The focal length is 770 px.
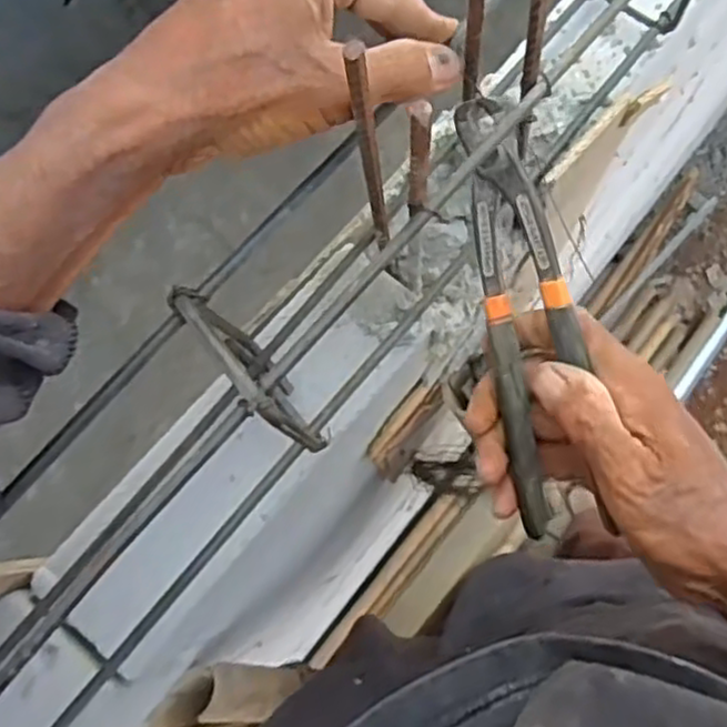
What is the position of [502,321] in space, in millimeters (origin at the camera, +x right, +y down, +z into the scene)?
(71, -23, 384)

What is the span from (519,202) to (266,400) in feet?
0.490

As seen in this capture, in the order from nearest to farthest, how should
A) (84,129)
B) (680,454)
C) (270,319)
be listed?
(84,129) → (680,454) → (270,319)

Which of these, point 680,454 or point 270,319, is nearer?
point 680,454

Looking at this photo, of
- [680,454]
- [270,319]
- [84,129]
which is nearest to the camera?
[84,129]

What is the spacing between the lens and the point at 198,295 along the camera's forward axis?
33.1 cm

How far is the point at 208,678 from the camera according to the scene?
0.601 meters

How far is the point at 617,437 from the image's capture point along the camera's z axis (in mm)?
346

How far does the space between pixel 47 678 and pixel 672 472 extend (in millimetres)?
316

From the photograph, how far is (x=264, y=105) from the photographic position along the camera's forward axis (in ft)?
0.904

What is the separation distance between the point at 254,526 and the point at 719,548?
23.3 cm

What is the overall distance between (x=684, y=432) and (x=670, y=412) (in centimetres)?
1.0

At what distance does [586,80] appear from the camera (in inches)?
18.06

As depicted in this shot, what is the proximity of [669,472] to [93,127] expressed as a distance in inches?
10.45

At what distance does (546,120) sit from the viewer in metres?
0.444

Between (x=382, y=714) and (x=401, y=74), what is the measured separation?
250mm

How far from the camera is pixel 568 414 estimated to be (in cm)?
35.7

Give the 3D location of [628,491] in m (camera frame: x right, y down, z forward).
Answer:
(0.116, 0.053, 0.335)

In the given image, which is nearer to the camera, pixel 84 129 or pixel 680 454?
pixel 84 129

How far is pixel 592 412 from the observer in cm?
35.3

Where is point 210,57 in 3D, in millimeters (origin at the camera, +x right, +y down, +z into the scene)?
(-53, -108, 264)

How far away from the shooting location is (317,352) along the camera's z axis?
0.452 m
